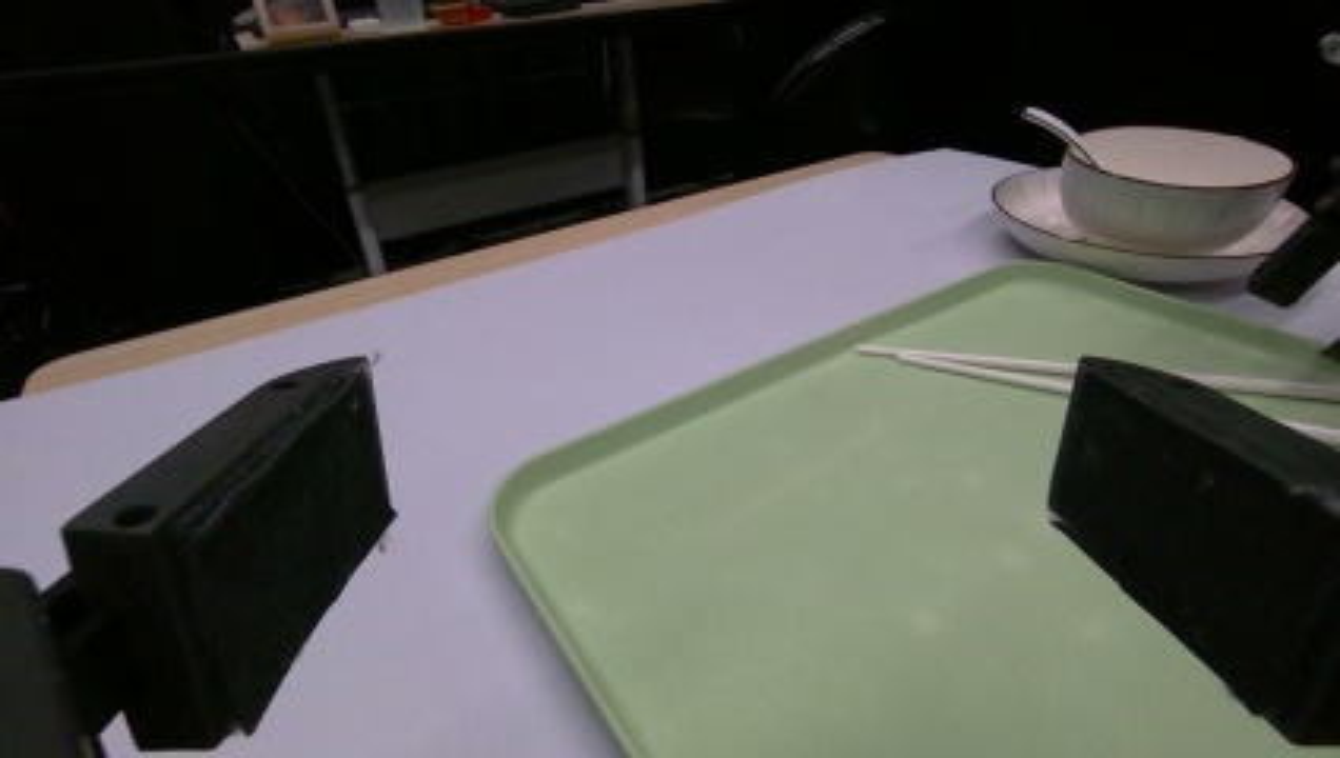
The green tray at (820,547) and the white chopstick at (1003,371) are 16.3 centimetres apart.
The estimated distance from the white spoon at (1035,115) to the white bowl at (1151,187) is 9.9 centimetres.
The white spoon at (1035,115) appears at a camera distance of 44.5 centimetres.
